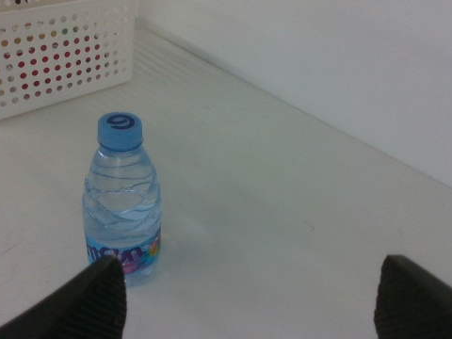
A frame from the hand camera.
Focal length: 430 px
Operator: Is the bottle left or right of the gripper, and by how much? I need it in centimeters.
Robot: 9 to the left
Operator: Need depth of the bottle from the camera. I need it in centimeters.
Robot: 32
